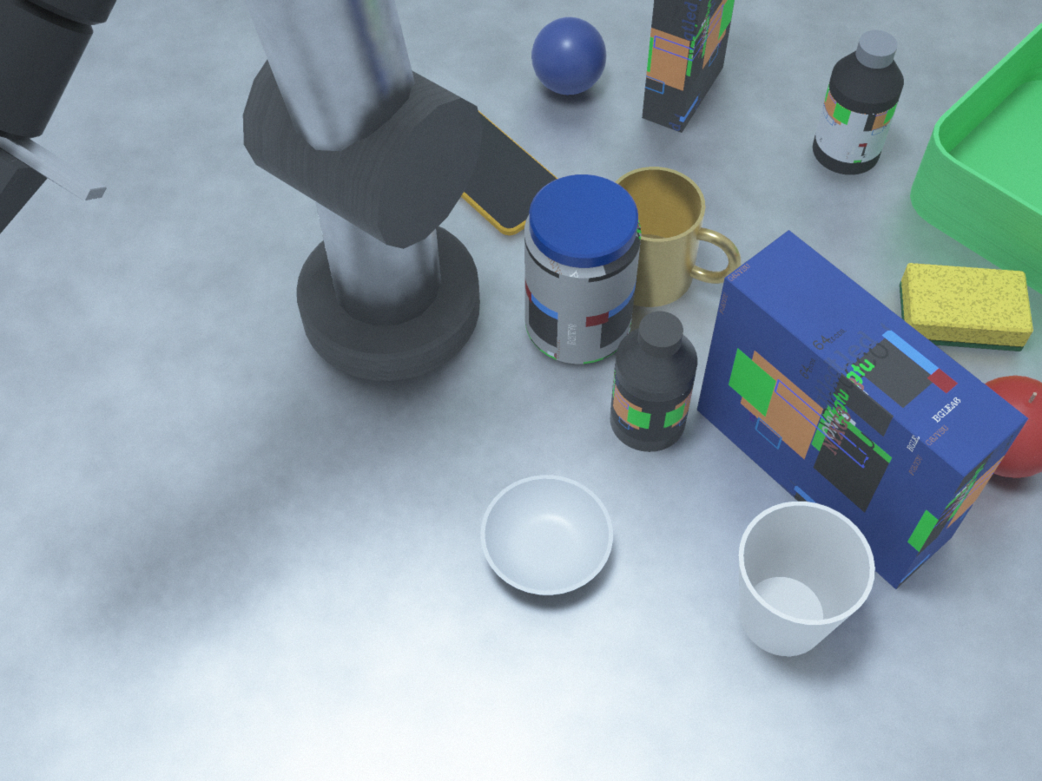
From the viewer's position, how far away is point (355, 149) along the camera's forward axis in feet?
2.590

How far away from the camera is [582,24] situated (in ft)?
3.600

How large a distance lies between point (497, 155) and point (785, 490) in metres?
0.387

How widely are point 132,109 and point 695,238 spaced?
530mm

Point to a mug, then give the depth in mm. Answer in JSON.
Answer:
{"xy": [669, 217], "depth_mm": 1024}

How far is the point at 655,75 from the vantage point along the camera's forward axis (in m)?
1.077

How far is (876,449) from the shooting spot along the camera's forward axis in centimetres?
79.7

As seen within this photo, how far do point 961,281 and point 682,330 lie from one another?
275 mm

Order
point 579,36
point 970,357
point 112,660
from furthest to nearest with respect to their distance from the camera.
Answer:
point 579,36, point 970,357, point 112,660

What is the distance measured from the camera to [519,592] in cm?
88.3

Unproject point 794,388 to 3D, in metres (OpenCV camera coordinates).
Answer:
(0.181, -0.001, 0.832)

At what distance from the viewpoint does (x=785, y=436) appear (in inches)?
34.56

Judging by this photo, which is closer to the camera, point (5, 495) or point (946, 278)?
point (5, 495)

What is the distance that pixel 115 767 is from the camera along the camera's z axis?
2.687 feet

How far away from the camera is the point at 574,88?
3.640 feet

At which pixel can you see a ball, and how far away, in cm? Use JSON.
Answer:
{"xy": [569, 55], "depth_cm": 108.8}

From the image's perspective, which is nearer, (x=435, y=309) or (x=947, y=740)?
(x=947, y=740)

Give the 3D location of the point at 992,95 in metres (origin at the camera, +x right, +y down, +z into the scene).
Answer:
(0.406, -0.255, 1.088)

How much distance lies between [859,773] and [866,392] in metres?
0.249
